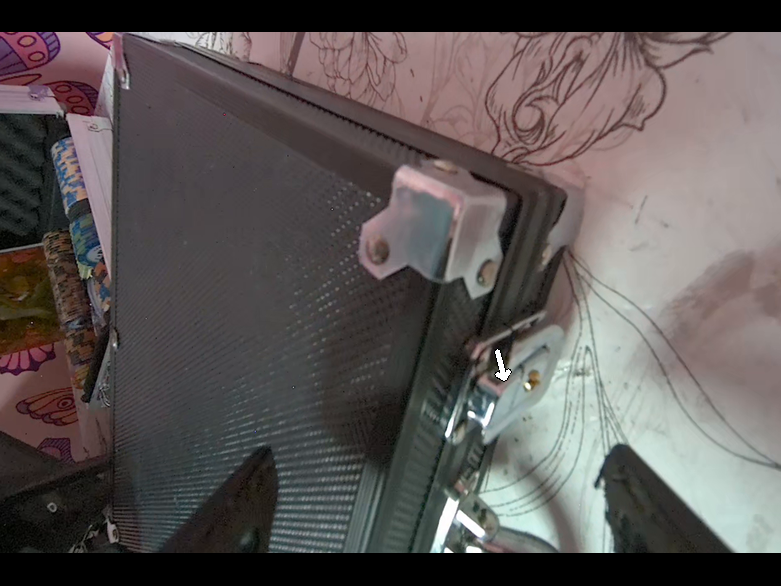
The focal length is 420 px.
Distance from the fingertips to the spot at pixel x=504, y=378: 1.0 in.
